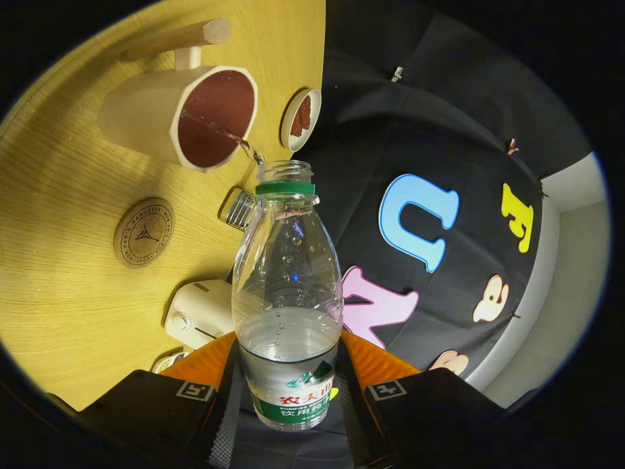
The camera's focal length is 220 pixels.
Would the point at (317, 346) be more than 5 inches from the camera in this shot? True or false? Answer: false
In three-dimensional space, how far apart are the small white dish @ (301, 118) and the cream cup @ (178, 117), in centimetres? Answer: 52.8 centimetres
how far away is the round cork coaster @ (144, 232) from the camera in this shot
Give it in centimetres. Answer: 20.0 centimetres
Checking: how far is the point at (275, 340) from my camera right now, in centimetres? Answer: 9.3 centimetres
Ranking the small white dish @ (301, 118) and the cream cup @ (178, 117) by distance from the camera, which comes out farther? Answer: the small white dish
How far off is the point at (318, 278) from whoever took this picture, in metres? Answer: 0.100 metres
